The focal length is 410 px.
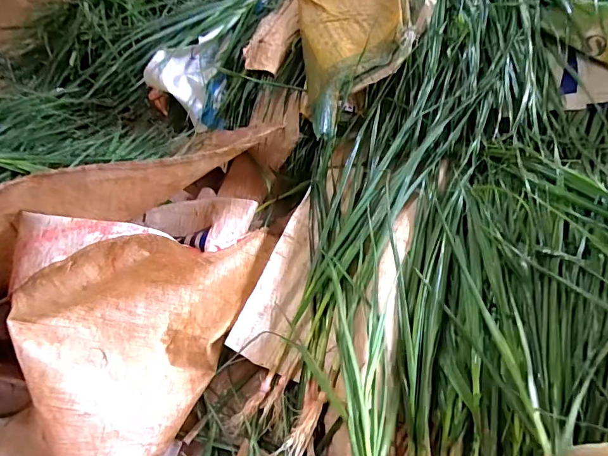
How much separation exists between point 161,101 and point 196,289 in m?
0.612

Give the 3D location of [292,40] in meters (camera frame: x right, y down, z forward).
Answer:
(-0.026, -0.423, 0.934)

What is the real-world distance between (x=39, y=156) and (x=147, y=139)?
223 mm

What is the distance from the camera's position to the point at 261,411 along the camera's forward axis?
611mm

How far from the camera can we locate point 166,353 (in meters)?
0.639

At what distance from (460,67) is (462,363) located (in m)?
0.543

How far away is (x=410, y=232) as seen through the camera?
677mm

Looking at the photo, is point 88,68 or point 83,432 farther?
point 88,68

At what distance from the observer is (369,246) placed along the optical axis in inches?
26.13

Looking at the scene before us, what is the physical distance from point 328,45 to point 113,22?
0.659 metres

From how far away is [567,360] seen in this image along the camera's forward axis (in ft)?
1.528

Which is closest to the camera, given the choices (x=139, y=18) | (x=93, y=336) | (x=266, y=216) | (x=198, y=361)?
(x=93, y=336)

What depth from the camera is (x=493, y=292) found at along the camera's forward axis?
0.551 metres

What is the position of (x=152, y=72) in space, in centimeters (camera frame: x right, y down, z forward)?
(-34.7, -35.6, 94.8)

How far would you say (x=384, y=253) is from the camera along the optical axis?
653 mm

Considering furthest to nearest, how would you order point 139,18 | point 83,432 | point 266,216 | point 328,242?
point 139,18, point 266,216, point 328,242, point 83,432

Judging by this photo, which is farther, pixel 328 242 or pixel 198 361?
pixel 328 242

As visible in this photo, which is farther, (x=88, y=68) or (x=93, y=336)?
(x=88, y=68)

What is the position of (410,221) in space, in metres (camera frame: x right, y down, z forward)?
(0.179, -0.010, 0.693)

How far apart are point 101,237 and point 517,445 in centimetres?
54.2

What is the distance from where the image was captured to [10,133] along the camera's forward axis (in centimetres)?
86.4

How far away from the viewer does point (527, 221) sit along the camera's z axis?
59.8 cm

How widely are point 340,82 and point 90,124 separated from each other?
65.8 centimetres
